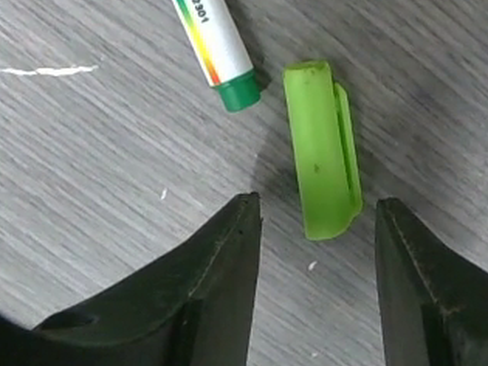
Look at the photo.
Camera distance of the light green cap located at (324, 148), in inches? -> Approximately 6 inches.
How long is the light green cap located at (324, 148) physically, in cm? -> Somewhere around 4 centimetres.
